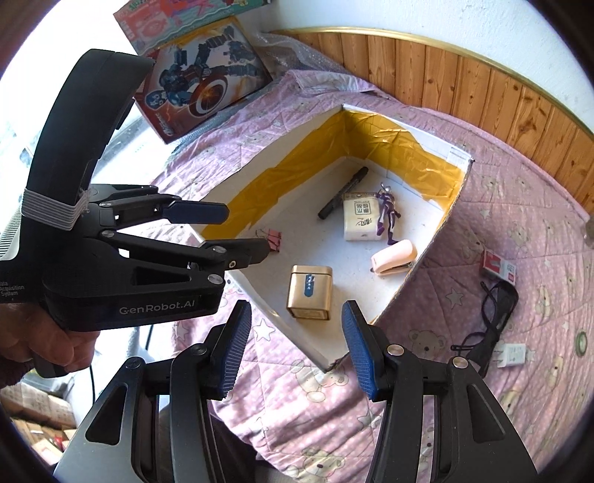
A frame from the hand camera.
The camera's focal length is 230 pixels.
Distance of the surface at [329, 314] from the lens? The surface at [329, 314] sits about 9.6 in away.
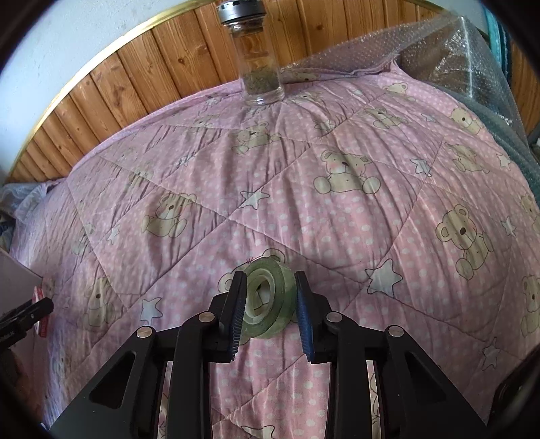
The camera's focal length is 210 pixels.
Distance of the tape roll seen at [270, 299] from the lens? The tape roll seen at [270, 299] sits about 4.1 in away.
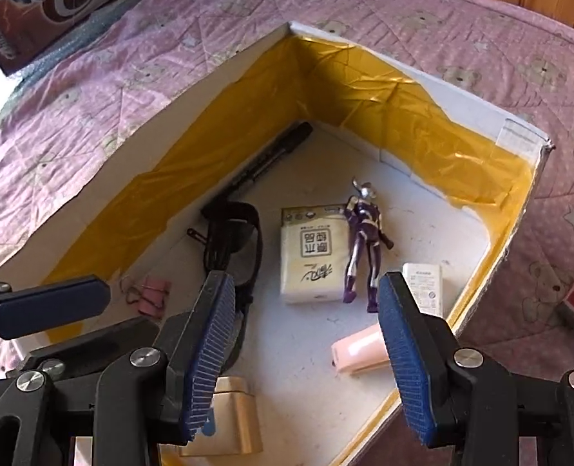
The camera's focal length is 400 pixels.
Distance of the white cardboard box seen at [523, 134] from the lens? The white cardboard box seen at [523, 134] sits about 8.4 in away.
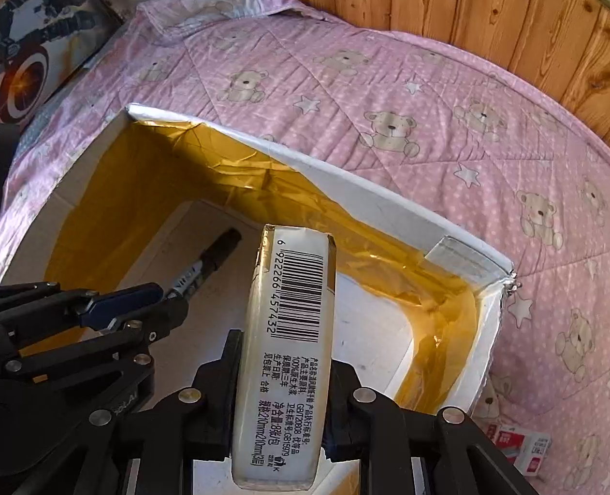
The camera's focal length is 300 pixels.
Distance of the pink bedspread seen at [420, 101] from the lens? The pink bedspread seen at [420, 101] sits about 11.3 in away.
